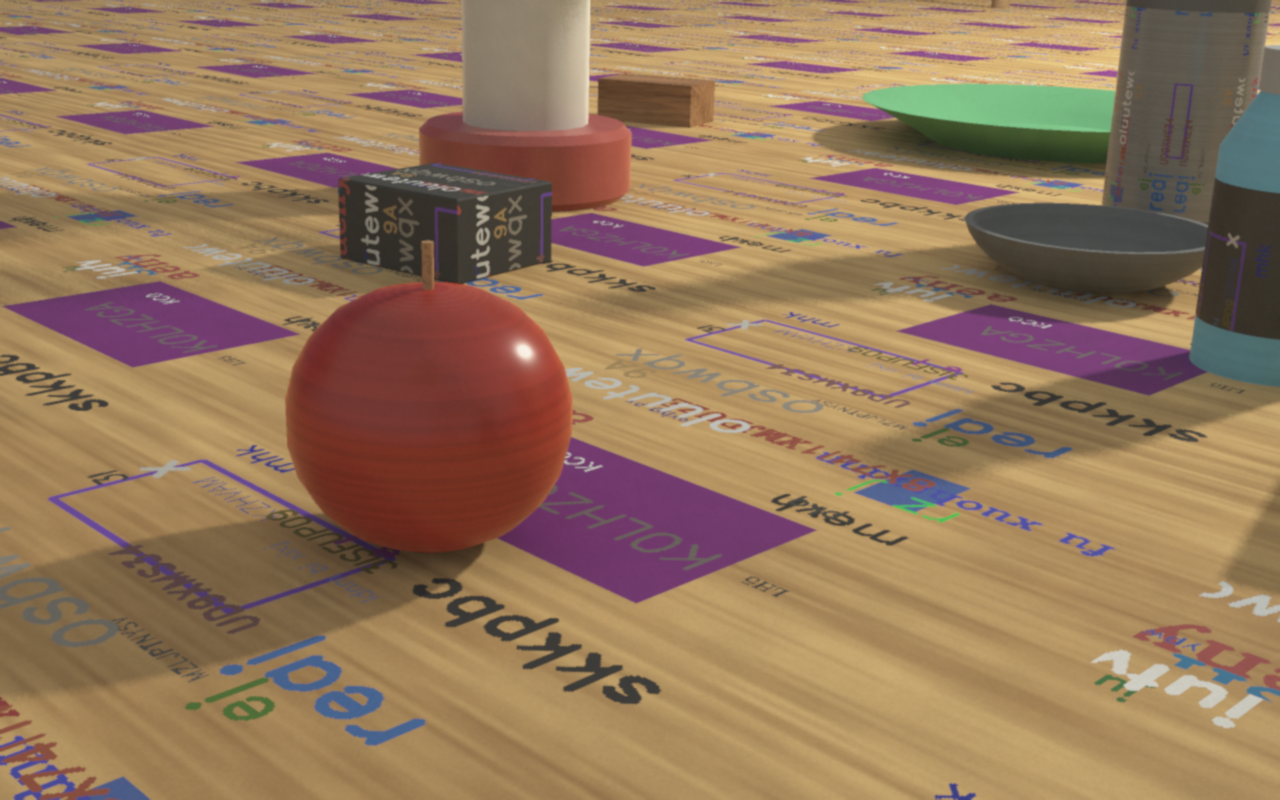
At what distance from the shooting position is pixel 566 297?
55.6 centimetres

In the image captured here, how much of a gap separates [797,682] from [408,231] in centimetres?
33.7

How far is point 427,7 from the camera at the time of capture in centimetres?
201.1

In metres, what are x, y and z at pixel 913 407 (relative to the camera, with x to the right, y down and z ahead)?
(0.080, 0.002, 0.443)

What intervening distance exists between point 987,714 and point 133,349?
31.0cm

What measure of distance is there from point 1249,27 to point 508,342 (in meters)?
0.44

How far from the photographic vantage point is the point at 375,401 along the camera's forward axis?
1.001ft

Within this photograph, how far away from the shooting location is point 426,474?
30.6 centimetres

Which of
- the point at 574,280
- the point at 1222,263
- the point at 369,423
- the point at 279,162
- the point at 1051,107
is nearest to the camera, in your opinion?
the point at 369,423

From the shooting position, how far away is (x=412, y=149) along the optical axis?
34.37 inches

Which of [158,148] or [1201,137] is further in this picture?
[158,148]

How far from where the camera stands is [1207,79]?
0.63 metres

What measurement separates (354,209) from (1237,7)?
1.197ft

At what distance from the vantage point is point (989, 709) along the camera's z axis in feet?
0.91

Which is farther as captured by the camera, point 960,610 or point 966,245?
point 966,245

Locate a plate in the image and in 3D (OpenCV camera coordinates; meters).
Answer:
[1006, 112], at (0.249, -0.195, 1.034)

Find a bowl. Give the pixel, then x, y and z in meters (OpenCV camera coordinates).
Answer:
(1089, 235), at (0.188, -0.069, 0.636)

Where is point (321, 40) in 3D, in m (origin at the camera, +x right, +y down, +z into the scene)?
(-0.316, -0.357, 1.513)

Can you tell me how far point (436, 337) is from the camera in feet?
1.02
